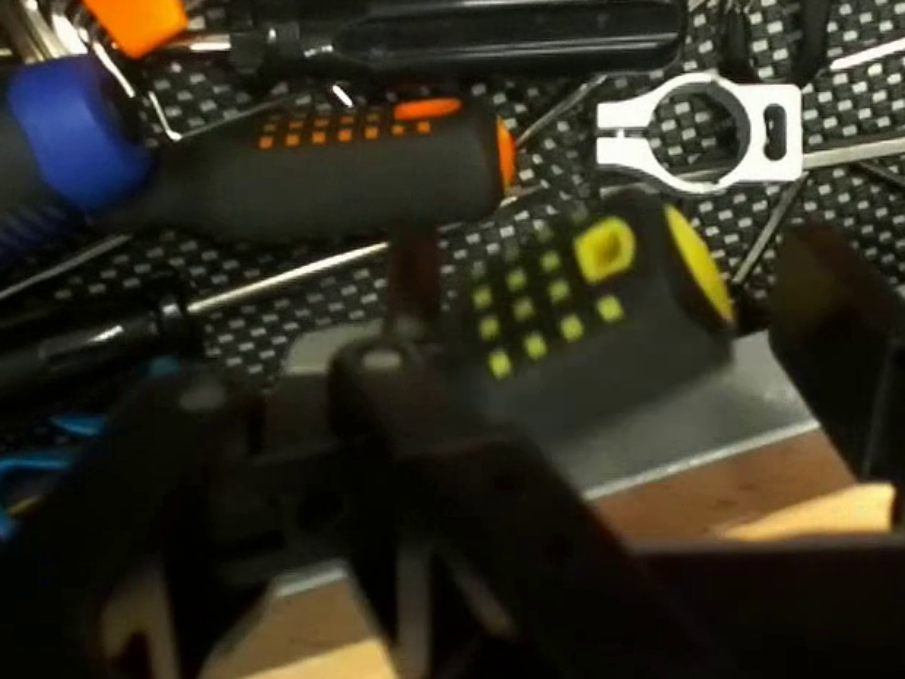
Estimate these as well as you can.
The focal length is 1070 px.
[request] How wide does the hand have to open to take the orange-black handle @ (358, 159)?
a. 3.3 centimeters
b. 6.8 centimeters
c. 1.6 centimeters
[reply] a
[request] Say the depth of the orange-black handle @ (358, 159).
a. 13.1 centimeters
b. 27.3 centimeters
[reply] b
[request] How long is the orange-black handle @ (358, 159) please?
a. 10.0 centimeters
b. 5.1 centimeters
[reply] a
